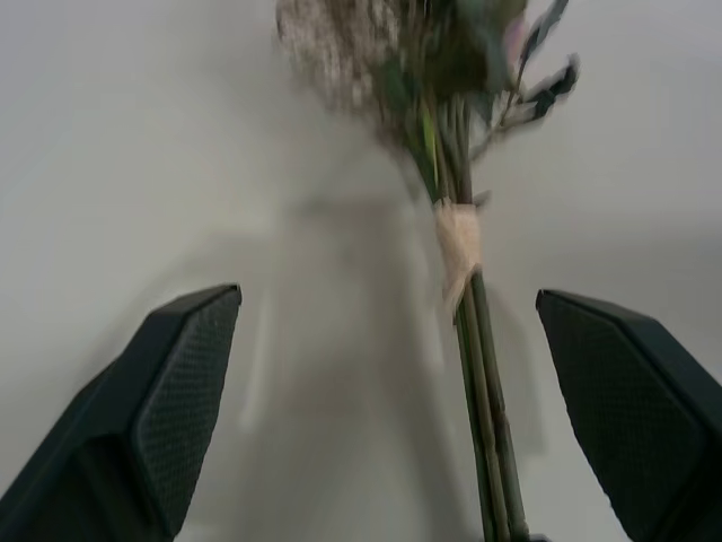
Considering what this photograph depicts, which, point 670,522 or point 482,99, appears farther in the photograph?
point 482,99

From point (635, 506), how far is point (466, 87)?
119 millimetres

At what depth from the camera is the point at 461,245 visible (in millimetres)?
131

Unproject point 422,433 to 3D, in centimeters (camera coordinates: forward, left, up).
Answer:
(13.1, -1.8, -4.7)

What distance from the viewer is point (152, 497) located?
6.2 centimetres

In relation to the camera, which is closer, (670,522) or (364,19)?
(670,522)

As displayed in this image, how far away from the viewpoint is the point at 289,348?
0.478ft

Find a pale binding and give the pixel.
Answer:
(458,243)

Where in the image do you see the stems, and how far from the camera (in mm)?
(489, 395), 113 mm

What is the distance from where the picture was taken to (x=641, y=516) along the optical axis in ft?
0.219

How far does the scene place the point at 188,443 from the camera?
0.072 metres

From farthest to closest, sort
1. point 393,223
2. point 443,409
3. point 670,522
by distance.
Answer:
1. point 393,223
2. point 443,409
3. point 670,522

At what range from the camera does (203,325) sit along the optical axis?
80 millimetres

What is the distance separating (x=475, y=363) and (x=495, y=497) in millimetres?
32

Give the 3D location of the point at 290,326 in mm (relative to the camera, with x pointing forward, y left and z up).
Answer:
(149, 24, -18)

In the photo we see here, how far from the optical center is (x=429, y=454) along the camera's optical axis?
12.8 cm

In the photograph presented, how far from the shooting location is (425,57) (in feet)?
0.468

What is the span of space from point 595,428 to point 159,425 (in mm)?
73
